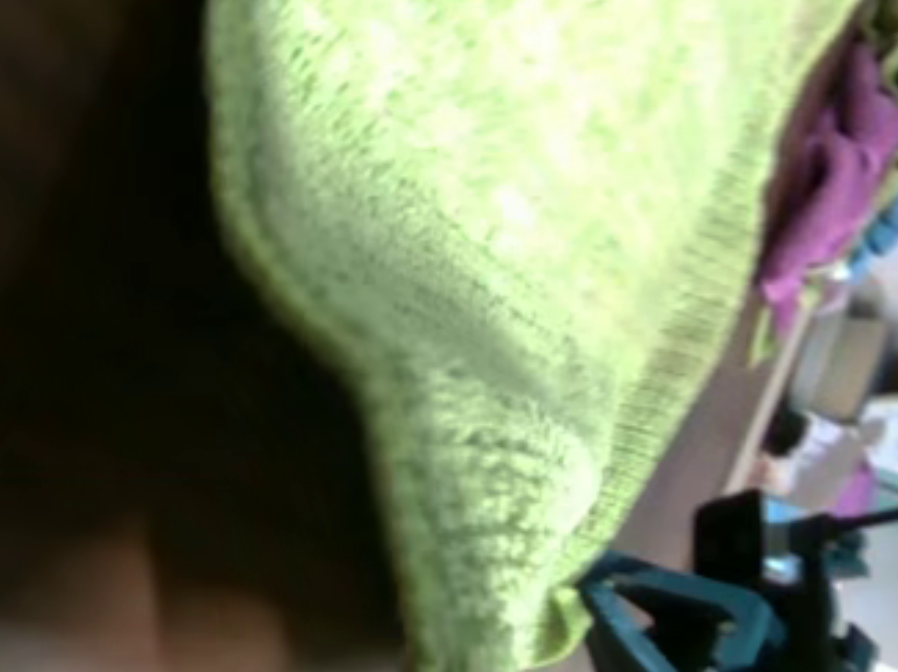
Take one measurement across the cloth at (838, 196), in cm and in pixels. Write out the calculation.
Actual size ≈ 4.1 cm
Edges: (808, 183), (872, 211)
Apparent size = √((872 - 808)² + (211 - 183)²) = 70 px
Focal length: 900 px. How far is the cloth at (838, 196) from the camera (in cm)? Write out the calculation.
Distance from the camera = focal length · actual size / apparent size = 900 · 4.1 / 70 = 52.7 cm
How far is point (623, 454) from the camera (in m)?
0.221
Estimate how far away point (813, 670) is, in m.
0.312
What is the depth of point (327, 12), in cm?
9.5
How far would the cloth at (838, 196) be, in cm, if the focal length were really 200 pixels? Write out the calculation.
Distance from the camera = focal length · actual size / apparent size = 200 · 4.1 / 70 = 11.7 cm
